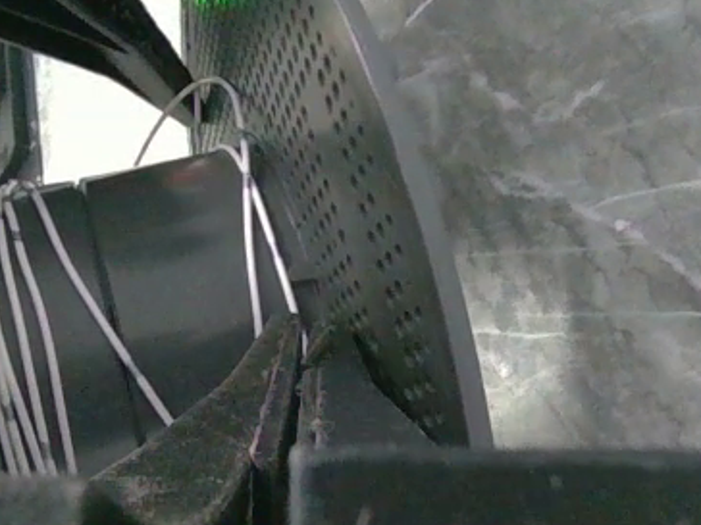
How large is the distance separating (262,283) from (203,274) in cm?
1.2

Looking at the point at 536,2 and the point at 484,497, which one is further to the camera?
the point at 536,2

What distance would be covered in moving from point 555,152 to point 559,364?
0.048m

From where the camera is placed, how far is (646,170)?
17.3cm

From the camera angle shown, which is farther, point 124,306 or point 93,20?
point 93,20

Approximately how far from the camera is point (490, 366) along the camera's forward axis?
8.06 inches

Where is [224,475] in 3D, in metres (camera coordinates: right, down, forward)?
(-0.012, 0.020, 0.078)

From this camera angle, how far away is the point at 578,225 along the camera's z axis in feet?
0.609

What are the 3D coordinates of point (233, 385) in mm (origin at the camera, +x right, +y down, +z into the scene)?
(-15, 16, 107)

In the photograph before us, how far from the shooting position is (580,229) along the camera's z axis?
0.186 m

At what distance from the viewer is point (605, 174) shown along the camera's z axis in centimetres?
18.1

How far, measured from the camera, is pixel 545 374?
0.627 feet

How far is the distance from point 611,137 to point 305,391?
0.105 meters

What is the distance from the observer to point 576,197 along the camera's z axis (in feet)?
0.612

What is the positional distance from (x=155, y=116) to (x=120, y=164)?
39 millimetres

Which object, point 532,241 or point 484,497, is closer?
point 484,497

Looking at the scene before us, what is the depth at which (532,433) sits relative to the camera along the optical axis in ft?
0.636
